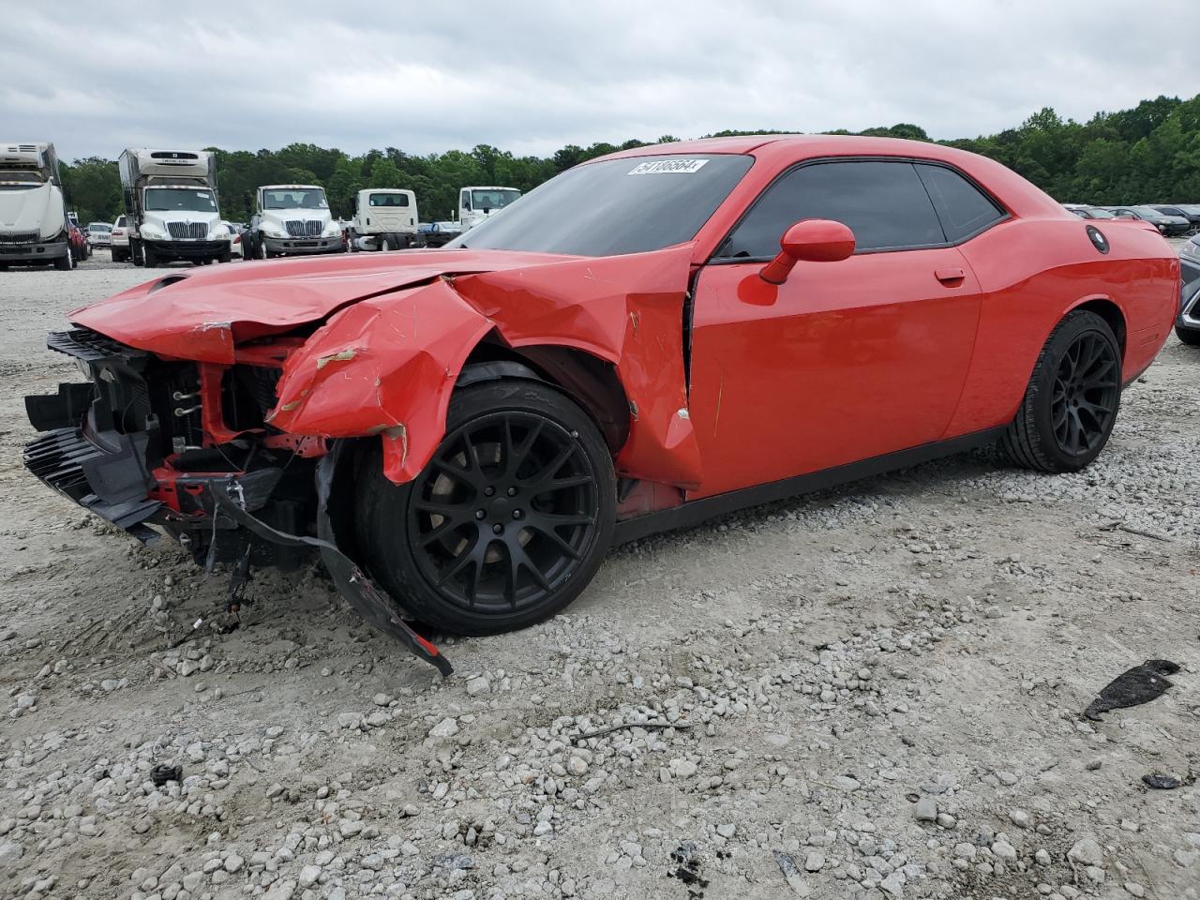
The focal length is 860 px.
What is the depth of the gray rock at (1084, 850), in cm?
179.7
